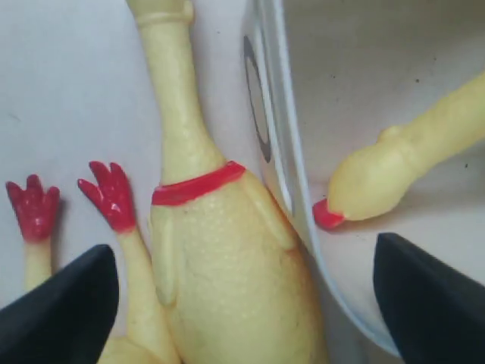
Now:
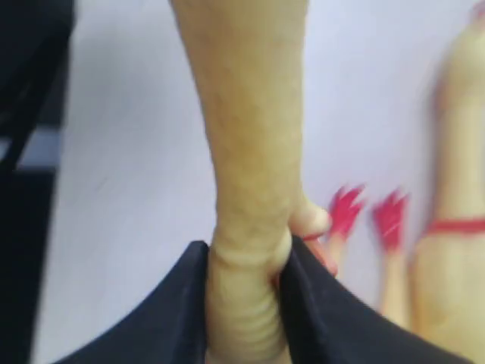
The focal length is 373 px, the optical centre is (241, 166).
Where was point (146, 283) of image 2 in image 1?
out of view
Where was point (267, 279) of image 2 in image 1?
moved
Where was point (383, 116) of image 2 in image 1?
[55, 64]
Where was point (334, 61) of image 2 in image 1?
out of view
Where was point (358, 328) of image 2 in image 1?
on the gripper
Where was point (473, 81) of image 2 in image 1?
out of view
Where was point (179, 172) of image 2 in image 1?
out of view
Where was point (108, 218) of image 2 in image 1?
out of view
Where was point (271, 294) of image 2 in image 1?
moved
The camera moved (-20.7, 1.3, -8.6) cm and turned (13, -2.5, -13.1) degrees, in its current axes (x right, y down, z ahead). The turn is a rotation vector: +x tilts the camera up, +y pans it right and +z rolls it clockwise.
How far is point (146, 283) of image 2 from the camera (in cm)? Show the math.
In image 1: out of view, so can't triangulate
Depth ≈ 28.0 cm
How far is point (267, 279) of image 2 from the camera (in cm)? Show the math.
In image 1: it moved, so can't triangulate
Depth ≈ 9.7 cm
